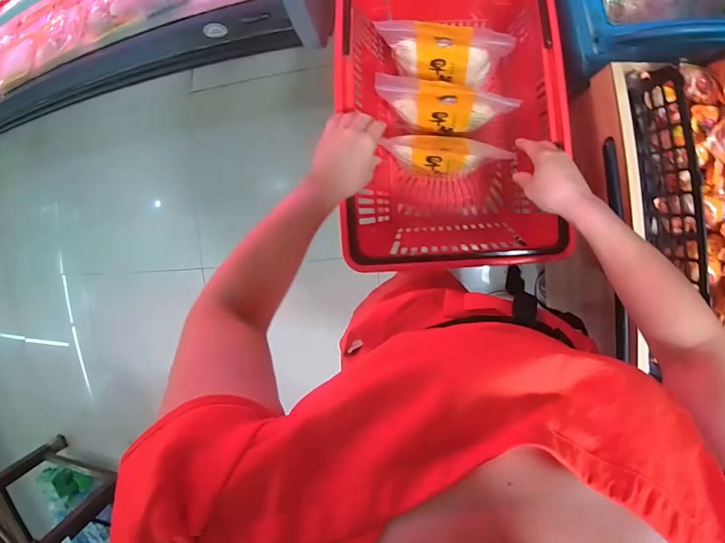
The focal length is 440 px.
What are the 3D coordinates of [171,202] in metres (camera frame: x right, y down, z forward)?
(-0.621, -0.196, 1.294)

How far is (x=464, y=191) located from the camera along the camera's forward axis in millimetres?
773

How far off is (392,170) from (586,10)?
44.6 cm

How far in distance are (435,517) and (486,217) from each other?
66.1 centimetres

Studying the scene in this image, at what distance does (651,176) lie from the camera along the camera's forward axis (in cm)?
42.2

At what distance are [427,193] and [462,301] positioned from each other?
406 mm

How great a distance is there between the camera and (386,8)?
63.0 centimetres

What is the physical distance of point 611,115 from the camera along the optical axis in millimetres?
437

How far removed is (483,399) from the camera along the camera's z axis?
0.718 ft

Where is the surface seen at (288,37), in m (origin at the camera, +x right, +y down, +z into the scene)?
(-0.151, -0.414, 0.701)

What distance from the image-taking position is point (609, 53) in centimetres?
48.6

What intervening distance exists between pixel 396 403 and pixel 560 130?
470mm

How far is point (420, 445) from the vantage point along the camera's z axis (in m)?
0.200

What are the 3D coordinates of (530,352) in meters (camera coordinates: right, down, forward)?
(0.100, 0.052, 0.250)

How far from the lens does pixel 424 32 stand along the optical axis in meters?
0.545

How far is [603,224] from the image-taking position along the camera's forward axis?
0.365 meters
